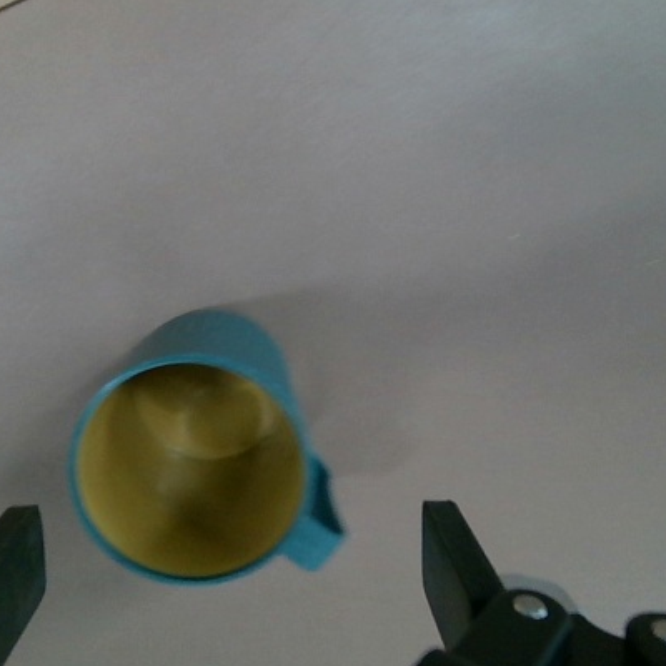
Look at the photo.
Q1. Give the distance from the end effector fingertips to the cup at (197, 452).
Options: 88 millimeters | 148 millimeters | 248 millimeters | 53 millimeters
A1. 148 millimeters

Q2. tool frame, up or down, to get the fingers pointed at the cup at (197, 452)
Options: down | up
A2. down

